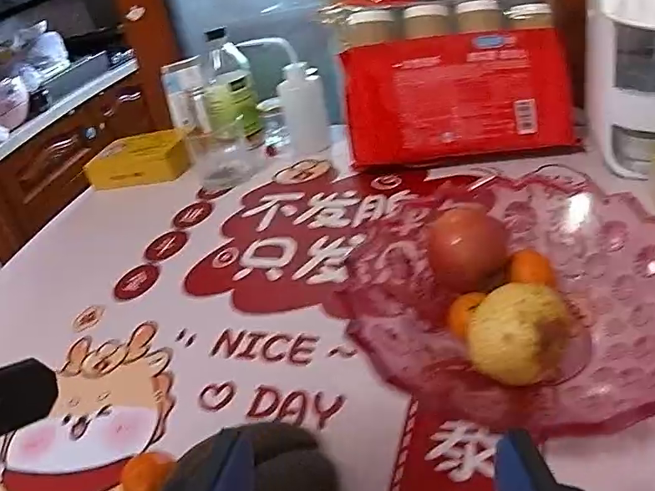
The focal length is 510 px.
Which way must the camera pan, left or right, for the red apple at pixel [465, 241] to leave the frame without ever passing the middle? left
If the red apple were dragged vertically to the bottom of the photo, would the bottom-left quarter contain it? no
